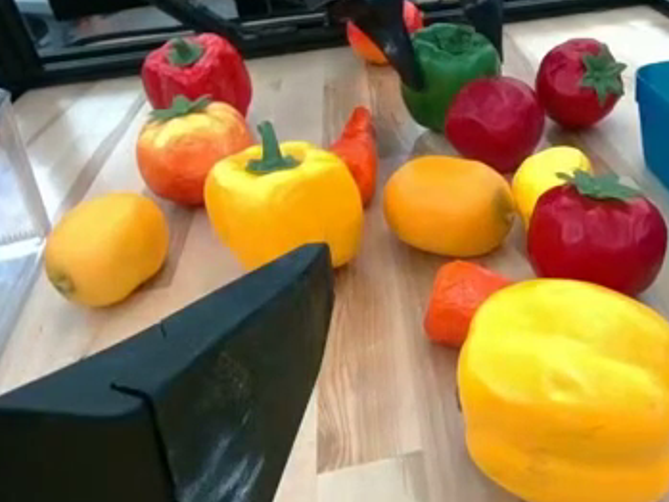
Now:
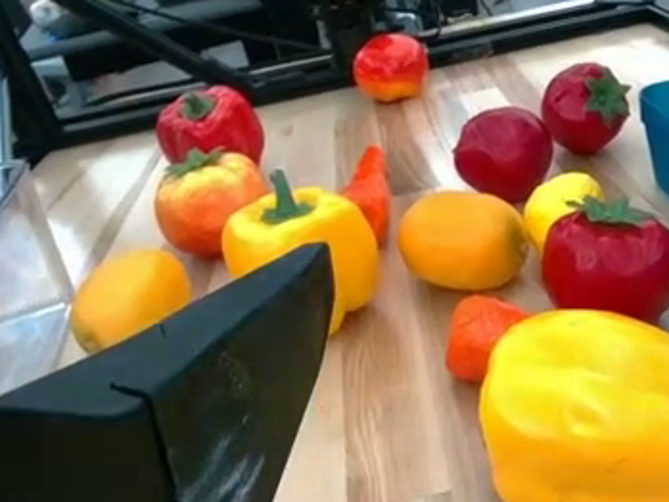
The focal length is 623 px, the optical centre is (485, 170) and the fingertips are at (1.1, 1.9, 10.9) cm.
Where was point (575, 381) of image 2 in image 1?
[555, 350]
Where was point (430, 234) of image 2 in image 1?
[415, 198]
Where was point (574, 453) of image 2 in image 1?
[549, 418]
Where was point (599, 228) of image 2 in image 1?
[587, 202]
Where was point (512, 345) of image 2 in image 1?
[493, 311]
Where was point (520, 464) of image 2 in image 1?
[494, 427]
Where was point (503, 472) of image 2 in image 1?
[476, 434]
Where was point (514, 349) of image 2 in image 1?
[495, 315]
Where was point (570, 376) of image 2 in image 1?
[550, 344]
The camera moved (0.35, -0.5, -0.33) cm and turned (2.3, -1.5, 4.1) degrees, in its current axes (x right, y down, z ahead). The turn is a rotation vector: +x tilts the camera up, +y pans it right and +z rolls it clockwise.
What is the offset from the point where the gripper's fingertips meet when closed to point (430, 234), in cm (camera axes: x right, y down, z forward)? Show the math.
Same point in image 1: (415, 198)
Lens distortion: small
Corrected for the turn = (415, 198) rotated by (-2.3, 1.5, -4.1) degrees = (434, 227)
Disparity in y = 227 - 234 = -7 px, too small to triangulate
Depth ≈ 34.9 cm
Right of the camera = (x - centre x) * depth / focal length = (430 - 485) * 34.9 / 623 = -3.1 cm
Down from the camera = (y - centre y) * depth / focal length = (234 - 170) * 34.9 / 623 = 3.6 cm
Offset = (right, down, depth) - fingertips = (-3.1, 3.6, 34.9) - (1.1, 1.9, 10.9) = (-4.2, 1.7, 24.0) cm
Between the fingers? no
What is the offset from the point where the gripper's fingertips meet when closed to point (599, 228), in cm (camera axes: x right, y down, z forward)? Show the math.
Same point in image 1: (587, 202)
Lens distortion: small
Corrected for the turn = (587, 202) rotated by (-2.3, 1.5, -4.1) degrees = (607, 219)
Disparity in y = 219 - 228 = -9 px, too small to triangulate
Depth ≈ 29.9 cm
Right of the camera = (x - centre x) * depth / focal length = (599 - 485) * 29.9 / 623 = 5.5 cm
Down from the camera = (y - centre y) * depth / focal length = (228 - 170) * 29.9 / 623 = 2.8 cm
Offset = (right, down, depth) - fingertips = (5.5, 2.8, 29.9) - (1.1, 1.9, 10.9) = (4.4, 0.9, 19.0) cm
Between the fingers? no
